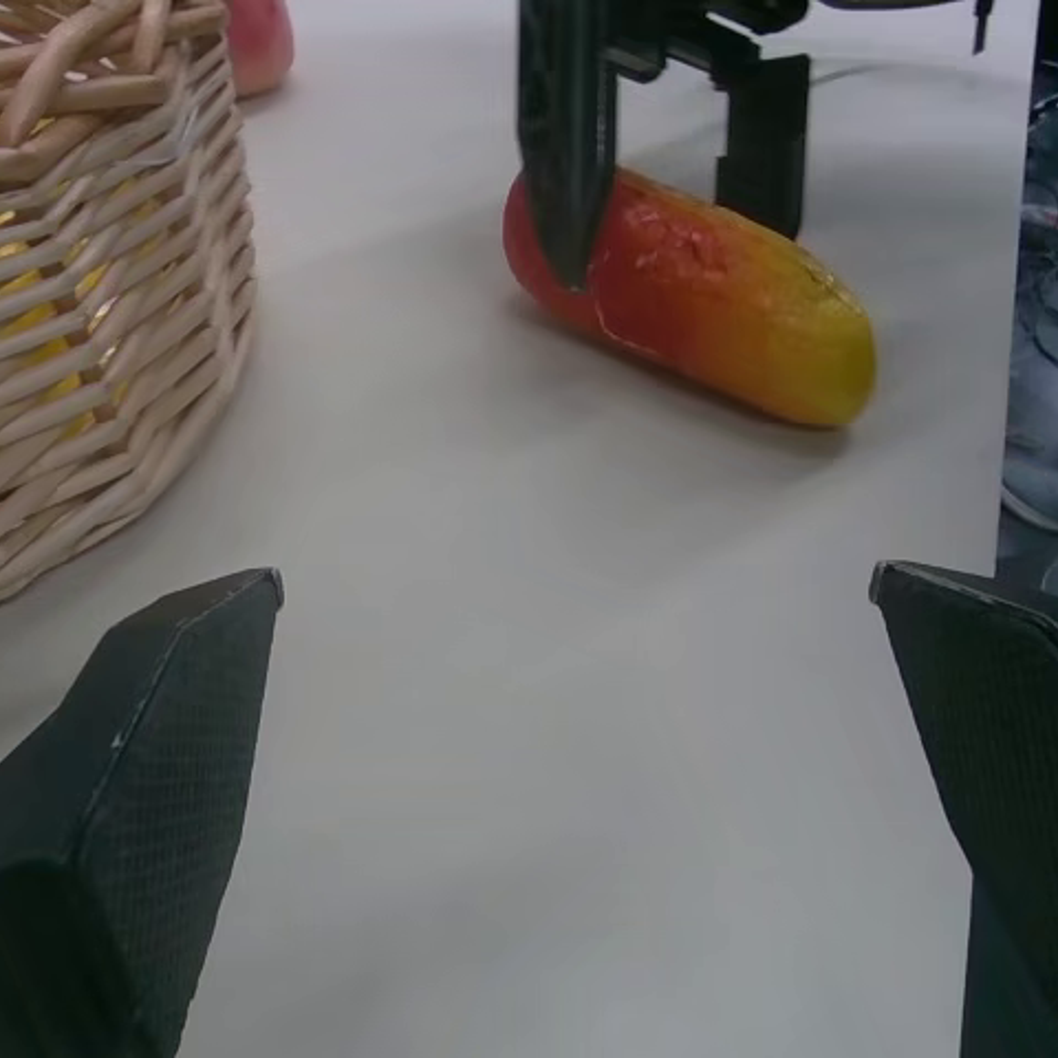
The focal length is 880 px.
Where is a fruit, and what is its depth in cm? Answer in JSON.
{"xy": [697, 287], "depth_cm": 23.0}
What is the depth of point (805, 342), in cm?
22.1
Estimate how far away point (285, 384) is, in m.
0.246
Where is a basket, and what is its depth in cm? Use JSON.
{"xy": [18, 287], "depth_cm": 15.1}
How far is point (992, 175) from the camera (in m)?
0.350
